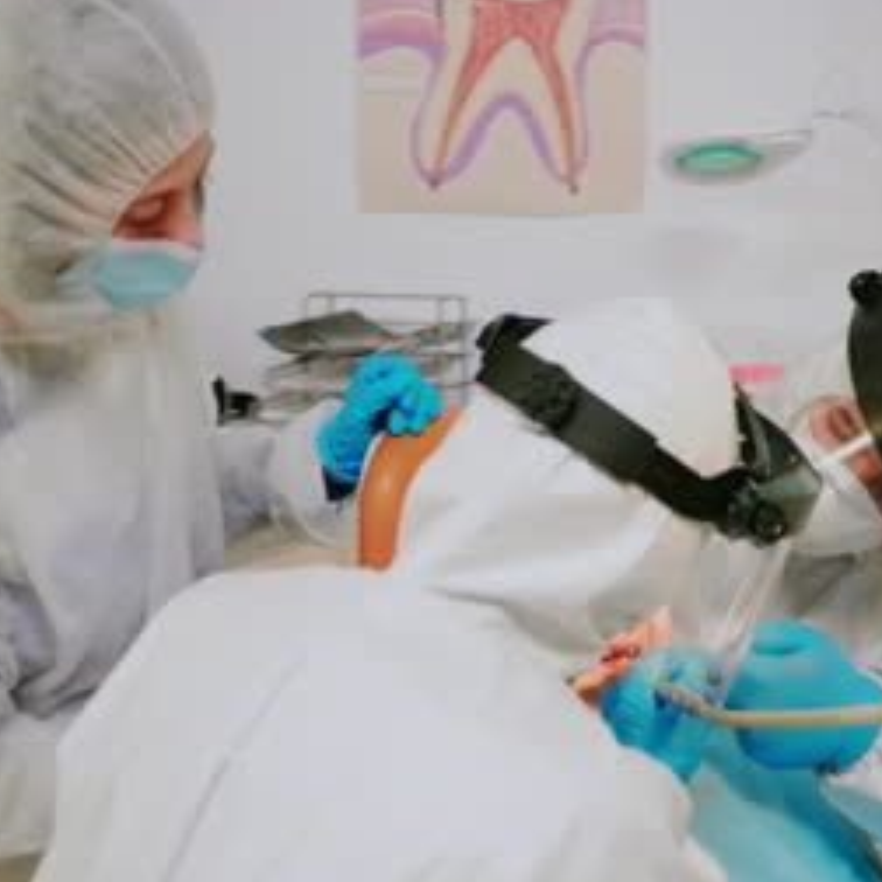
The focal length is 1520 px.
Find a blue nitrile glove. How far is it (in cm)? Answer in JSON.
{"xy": [803, 684], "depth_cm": 132.8}
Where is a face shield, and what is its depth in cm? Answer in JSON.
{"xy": [673, 484], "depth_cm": 109.3}
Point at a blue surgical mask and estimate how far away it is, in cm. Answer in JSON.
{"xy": [141, 271], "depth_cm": 143.7}
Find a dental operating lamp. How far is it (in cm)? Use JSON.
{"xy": [799, 138], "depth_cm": 256.9}
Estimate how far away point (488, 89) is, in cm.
285.7
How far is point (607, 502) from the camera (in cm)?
108.9
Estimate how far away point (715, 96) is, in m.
2.926
